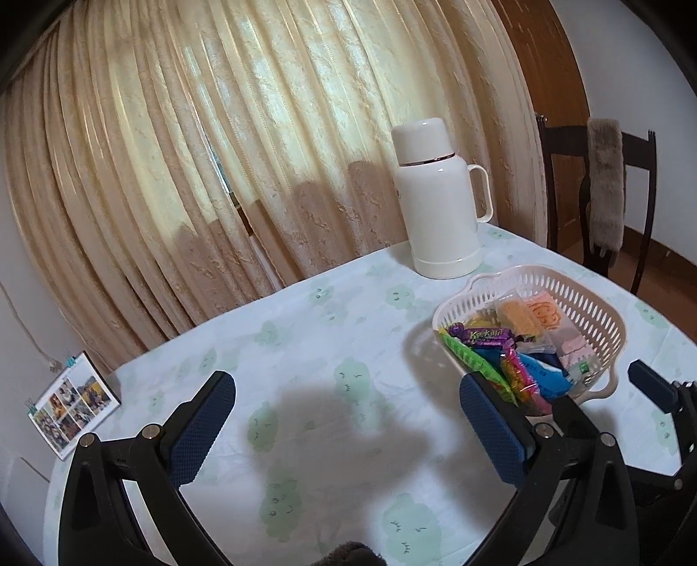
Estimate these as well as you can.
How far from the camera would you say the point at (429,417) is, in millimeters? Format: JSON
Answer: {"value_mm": 231}
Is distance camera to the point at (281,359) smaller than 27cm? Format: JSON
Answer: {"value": false}
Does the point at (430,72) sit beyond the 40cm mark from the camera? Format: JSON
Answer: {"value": true}
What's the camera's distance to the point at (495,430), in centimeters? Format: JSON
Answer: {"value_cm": 7.3}
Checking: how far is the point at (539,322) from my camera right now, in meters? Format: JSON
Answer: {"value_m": 0.198}
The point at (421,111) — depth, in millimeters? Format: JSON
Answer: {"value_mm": 806}
